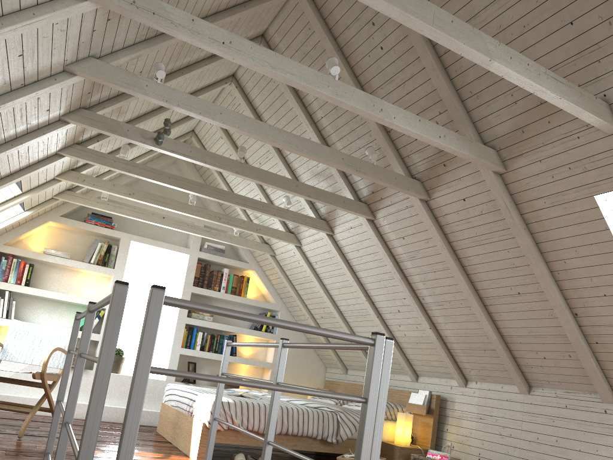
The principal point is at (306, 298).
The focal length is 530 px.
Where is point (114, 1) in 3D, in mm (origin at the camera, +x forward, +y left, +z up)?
(1890, 691, 1066)

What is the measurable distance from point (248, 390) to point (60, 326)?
77.2 inches

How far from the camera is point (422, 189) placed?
3249 mm

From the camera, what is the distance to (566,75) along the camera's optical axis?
224cm

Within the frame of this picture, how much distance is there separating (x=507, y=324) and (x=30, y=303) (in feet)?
14.0

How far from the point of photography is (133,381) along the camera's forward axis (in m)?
1.22

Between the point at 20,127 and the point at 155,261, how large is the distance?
2.99 metres

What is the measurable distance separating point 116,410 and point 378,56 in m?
3.90

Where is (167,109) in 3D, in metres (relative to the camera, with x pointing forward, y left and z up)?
(3.83, 1.01, 1.38)

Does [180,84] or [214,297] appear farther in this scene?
[214,297]

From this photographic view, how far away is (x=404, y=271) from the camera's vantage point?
3.92 metres

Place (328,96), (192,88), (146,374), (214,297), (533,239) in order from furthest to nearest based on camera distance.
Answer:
(214,297) > (192,88) > (533,239) > (328,96) > (146,374)

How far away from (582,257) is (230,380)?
215 centimetres

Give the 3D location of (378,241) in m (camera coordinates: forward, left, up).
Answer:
(3.87, -0.53, 0.42)

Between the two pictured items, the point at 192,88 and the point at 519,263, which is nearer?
the point at 519,263

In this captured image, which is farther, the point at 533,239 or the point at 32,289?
the point at 32,289

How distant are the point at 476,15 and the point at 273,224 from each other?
2.94 meters

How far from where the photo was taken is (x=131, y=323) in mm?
5582

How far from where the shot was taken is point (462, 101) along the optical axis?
270cm

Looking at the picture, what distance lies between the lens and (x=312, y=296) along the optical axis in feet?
17.6

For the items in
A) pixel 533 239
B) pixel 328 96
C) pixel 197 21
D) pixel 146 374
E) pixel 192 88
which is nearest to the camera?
pixel 146 374

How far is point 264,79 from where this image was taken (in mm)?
3827

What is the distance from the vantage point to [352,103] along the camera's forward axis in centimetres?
233
